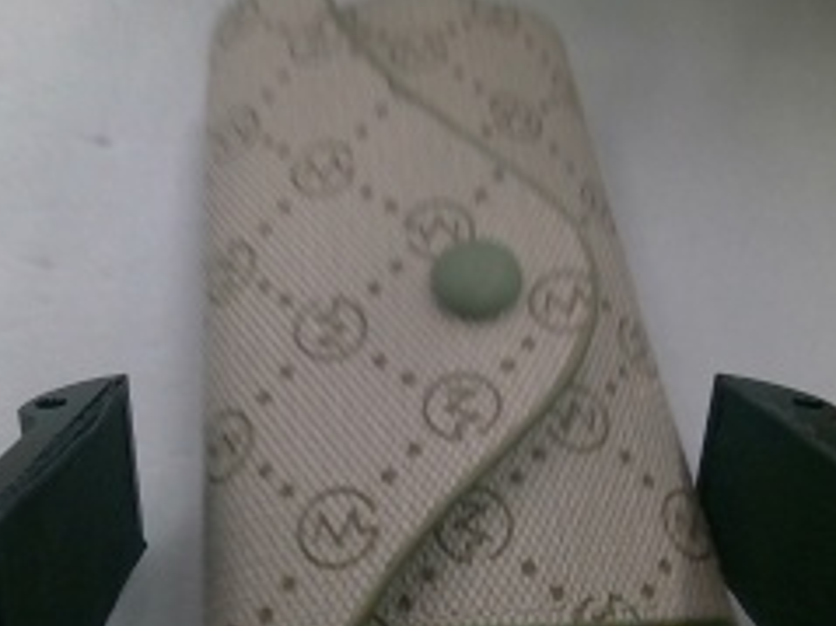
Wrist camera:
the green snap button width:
1.3 cm
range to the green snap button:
10.9 cm
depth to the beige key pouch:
10.5 cm
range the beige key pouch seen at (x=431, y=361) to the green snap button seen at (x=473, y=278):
1.4 cm
